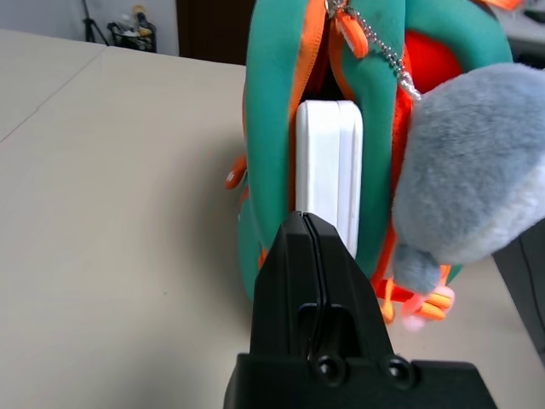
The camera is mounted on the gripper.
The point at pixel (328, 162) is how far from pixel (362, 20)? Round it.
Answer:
6 centimetres
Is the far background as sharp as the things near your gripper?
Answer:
No, it's a bit blurrier.
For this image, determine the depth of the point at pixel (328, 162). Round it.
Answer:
16 centimetres
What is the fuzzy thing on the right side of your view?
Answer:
It is a grey plush charm with a paler patch on its right side.
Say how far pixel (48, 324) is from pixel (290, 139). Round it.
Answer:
24 centimetres
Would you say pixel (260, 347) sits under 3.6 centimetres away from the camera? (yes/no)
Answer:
No
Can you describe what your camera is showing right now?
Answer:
My black gripper is pointing at a teal bag with orange and red trim that stands on a pale tabletop. A white object with rounded edges sits in the bag's opening, and a fluffy grey plush charm hangs beside it on a ball chain. Beyond the table there is a light wall, a dark brown panel and some black equipment.
